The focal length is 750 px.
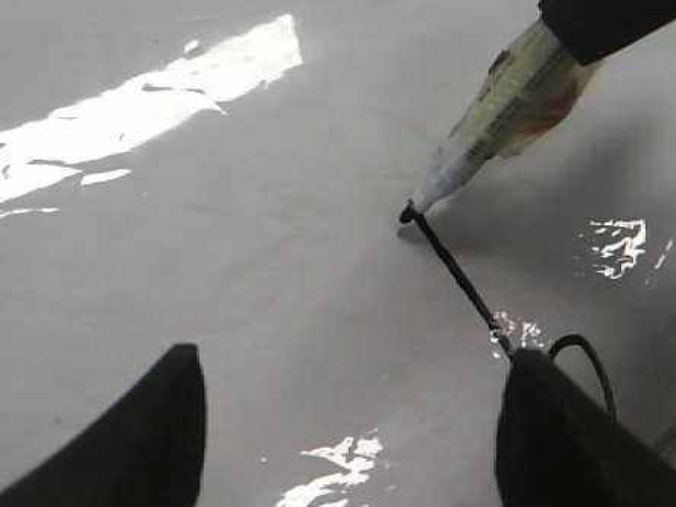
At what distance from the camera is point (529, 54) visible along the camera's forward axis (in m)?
0.22

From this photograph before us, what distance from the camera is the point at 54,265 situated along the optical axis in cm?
22.8

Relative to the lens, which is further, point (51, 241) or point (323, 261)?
point (323, 261)

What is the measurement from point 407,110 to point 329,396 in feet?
0.37

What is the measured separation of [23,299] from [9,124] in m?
0.06

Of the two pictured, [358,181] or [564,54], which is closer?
[564,54]

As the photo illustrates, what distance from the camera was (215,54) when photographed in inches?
10.58

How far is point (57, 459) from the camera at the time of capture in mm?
83

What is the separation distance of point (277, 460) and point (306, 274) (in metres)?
0.06

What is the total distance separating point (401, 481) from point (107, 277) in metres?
0.11

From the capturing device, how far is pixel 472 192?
0.28 m

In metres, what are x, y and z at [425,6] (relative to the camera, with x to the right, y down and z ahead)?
(0.037, -0.104, 0.308)

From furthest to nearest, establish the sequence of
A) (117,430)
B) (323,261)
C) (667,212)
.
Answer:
(667,212), (323,261), (117,430)

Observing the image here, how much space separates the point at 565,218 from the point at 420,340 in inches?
3.27

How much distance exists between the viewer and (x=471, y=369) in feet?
0.85

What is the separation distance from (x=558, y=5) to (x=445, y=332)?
11.4cm

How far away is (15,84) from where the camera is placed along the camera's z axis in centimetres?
24.2

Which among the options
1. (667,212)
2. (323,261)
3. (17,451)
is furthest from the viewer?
(667,212)

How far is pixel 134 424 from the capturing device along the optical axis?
0.09m

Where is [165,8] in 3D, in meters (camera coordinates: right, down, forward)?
(-0.063, -0.089, 0.268)

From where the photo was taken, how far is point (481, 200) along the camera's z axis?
28.4cm

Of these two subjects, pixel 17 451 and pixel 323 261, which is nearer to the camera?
pixel 17 451

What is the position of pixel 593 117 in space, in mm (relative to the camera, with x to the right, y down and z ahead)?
(109, -58, 316)
